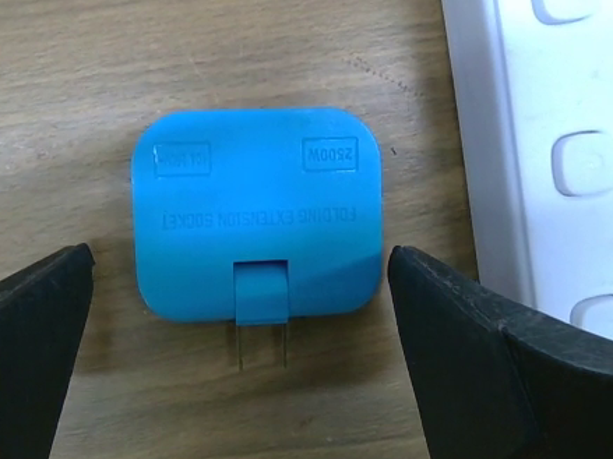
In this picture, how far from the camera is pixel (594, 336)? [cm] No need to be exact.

roughly 9 cm

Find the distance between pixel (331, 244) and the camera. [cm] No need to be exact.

roughly 14 cm

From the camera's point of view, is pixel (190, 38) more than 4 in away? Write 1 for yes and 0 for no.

1

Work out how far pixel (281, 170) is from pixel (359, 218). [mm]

roughly 23 mm

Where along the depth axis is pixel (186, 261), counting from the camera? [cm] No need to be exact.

roughly 13 cm

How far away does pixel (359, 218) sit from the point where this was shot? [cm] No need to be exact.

roughly 14 cm

